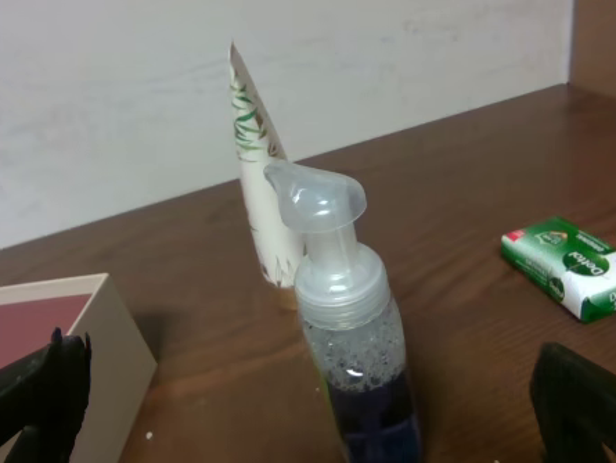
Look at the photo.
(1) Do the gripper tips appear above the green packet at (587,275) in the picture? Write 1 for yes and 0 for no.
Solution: 0
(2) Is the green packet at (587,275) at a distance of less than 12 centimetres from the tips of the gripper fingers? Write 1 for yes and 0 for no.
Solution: 0
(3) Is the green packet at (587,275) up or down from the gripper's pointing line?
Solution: down
